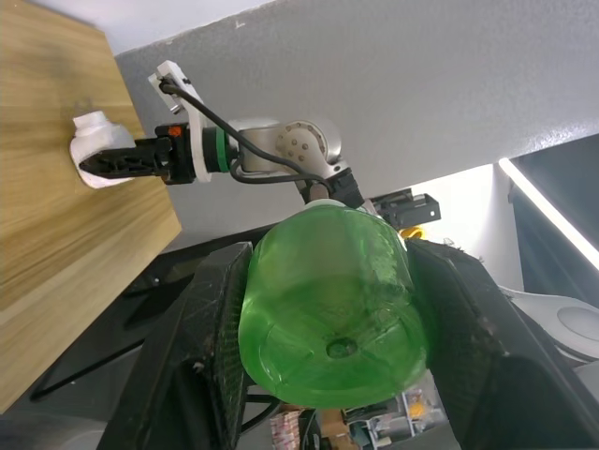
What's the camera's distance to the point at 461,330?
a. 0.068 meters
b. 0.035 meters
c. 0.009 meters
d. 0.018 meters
a

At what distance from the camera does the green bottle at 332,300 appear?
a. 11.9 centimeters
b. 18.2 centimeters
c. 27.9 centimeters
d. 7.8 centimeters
d

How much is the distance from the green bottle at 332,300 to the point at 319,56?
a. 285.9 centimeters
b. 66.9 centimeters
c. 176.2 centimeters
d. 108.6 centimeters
b

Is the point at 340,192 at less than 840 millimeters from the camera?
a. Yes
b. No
a

